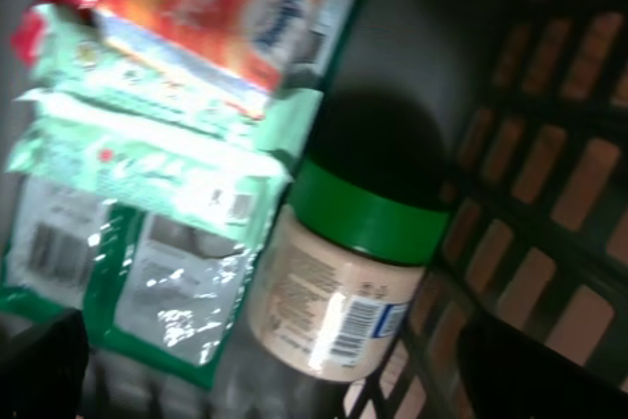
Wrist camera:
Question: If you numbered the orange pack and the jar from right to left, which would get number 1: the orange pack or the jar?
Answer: the jar

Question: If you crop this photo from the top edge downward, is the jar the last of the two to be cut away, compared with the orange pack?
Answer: yes

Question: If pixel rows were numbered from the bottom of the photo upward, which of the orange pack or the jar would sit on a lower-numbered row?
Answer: the jar

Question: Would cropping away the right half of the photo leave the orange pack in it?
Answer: yes

